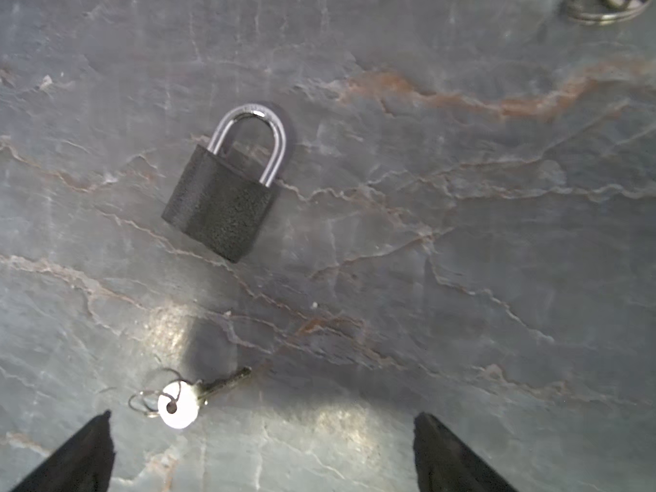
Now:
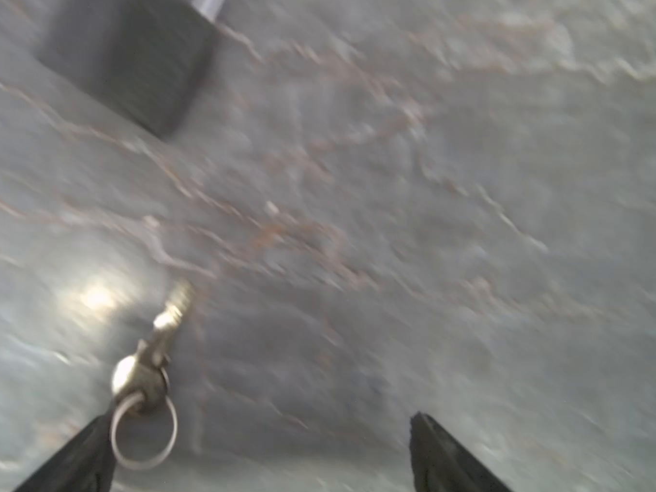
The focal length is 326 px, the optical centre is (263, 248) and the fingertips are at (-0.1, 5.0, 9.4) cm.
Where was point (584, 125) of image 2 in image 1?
[583, 237]
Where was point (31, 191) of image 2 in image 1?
[151, 292]
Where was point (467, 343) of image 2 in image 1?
[483, 419]
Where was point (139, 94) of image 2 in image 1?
[222, 237]
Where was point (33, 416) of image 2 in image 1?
[145, 448]
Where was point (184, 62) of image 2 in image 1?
[253, 216]
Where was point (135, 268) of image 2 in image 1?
[215, 346]
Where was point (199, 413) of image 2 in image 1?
[259, 458]
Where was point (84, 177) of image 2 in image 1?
[184, 283]
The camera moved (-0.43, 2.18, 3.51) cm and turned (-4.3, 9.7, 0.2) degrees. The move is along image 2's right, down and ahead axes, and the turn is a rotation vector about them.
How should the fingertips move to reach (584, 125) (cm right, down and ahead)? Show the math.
In image 1: (583, 237)
Lens distortion: small
With the camera's turn undone = (583, 237) rotated by (4.3, -9.7, -0.2) degrees = (490, 215)
Shift in x = 490 - 584 = -94 px
Pixels from centre = 490 - 263 = 227 px
Depth = (focal length * move right - pixels from centre * move ahead) / shift = (326 * (-0.43) - 227 * 3.51) / (-94) = (-140.18 - 796.77) / (-94) = -936.95 / (-94) = 10.0 cm
Right of the camera: about 9.8 cm
Down from the camera: about -3.5 cm
Offset = (right, down, depth) - fingertips = (9.8, -3.5, 10.0) - (-0.1, 5.0, 9.4) = (9.9, -8.5, 0.6) cm
Is that point where the fingertips would close? no
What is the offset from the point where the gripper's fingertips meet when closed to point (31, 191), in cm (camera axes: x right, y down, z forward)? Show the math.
In image 1: (151, 292)
Lens distortion: small
With the camera's turn undone = (151, 292) rotated by (4.3, -9.7, -0.2) degrees = (86, 270)
Shift in y = 270 - 191 = 79 px
Pixels from centre = 270 - 248 = 22 px
Depth = (focal length * move down - pixels from centre * move ahead) / shift = (326 * 2.18 - 22 * 3.51) / 79 = (710.68 - 77.22) / 79 = 633.46 / 79 = 8.0 cm
Right of the camera = (x - centre x) * depth / focal length = (31 - 263) * 8.0 / 326 = -5.7 cm
Down from the camera = (y - centre y) * depth / focal length = (191 - 248) * 8.0 / 326 = -1.4 cm
Offset = (right, down, depth) - fingertips = (-5.7, -1.4, 8.0) - (-0.1, 5.0, 9.4) = (-5.6, -6.4, -1.4) cm
Is that point where the fingertips would close? no
